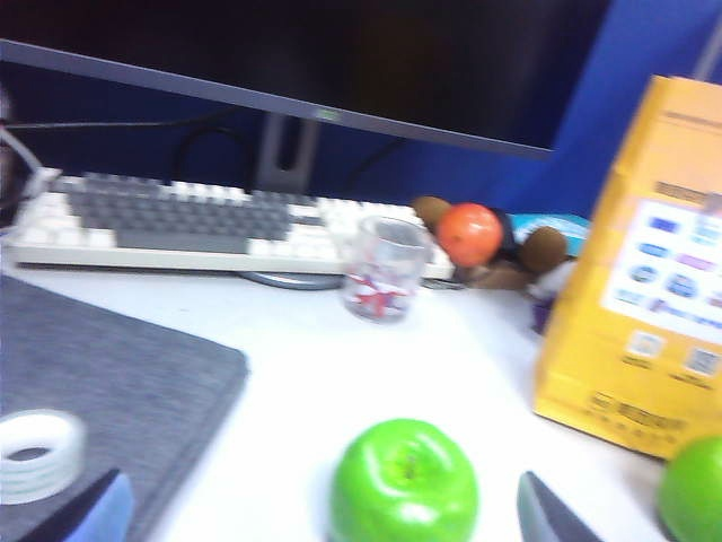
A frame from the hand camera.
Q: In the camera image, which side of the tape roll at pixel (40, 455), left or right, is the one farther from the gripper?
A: left
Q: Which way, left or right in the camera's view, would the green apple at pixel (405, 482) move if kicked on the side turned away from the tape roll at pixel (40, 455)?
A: left
